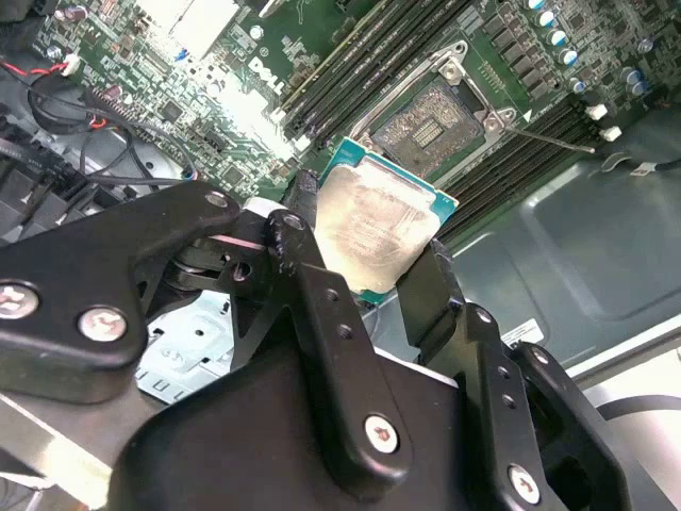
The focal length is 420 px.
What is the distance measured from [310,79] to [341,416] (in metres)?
0.245

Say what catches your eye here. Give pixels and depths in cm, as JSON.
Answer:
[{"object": "cpu", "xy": [384, 212], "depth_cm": 14.1}]

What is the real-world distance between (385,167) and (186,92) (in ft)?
0.640

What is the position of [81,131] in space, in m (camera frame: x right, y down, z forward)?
(-0.170, -0.081, 0.276)

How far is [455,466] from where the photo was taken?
0.238ft

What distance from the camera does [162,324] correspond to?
0.931 feet

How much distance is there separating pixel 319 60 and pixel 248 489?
0.844 feet

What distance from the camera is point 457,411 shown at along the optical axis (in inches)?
3.37

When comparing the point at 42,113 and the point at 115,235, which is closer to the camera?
the point at 115,235

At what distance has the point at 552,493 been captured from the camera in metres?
0.069

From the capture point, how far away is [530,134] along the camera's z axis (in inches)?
11.07

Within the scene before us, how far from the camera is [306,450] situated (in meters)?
0.062

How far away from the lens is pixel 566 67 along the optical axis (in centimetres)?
26.1

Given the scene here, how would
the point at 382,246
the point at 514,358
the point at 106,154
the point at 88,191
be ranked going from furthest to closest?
the point at 106,154 → the point at 88,191 → the point at 382,246 → the point at 514,358

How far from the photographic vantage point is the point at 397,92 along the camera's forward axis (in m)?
0.271

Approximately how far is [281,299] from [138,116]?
0.251m

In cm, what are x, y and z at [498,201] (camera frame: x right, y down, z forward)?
(12.0, -3.9, 31.5)

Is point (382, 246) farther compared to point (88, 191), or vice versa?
point (88, 191)
